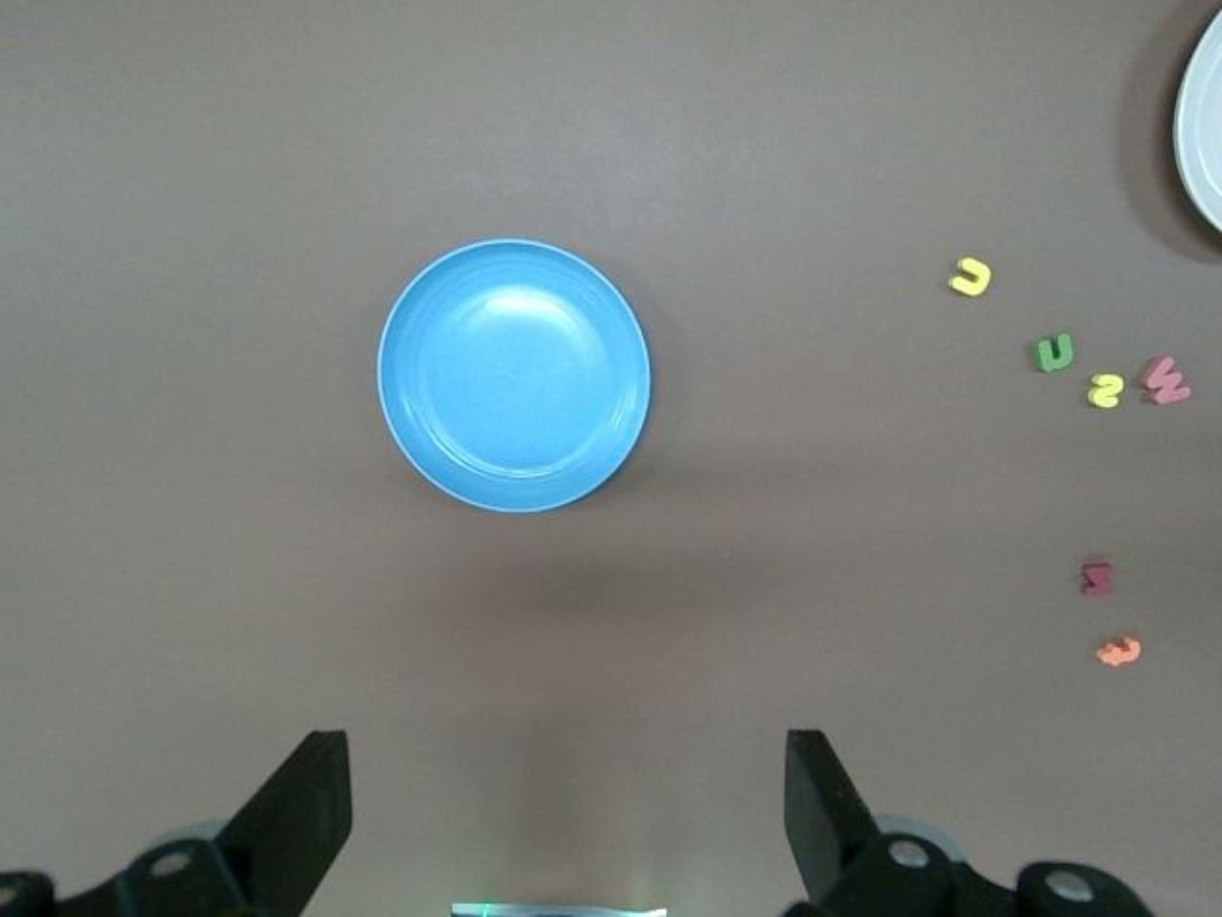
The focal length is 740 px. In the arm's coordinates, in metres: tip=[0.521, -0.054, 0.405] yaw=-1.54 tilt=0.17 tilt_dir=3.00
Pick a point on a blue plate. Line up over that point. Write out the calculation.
Blue plate: at (510, 354)
Spot straight below the gripper: (617, 416)
Error right in the image ~ -0.078 m
Error up in the image ~ 0.045 m
Image right, in the arm's axes = (cos(yaw), sin(yaw)) = (cos(-1.54), sin(-1.54)) = (0.031, -1.000)
Image up, in the arm's axes = (-sin(yaw), cos(yaw)) = (1.000, 0.031)
Move = error right * image right + error up * image up = -0.078 * (0.031, -1.000) + 0.045 * (1.000, 0.031) = (0.043, 0.079) m
Goal = tip + move = (0.521, -0.054) + (0.043, 0.079) = (0.564, 0.025) m
Distance to move = sqrt(0.043**2 + 0.079**2) = 0.090 m
Lined up before the move (within 0.02 m)? 0.090 >= 0.02, so no
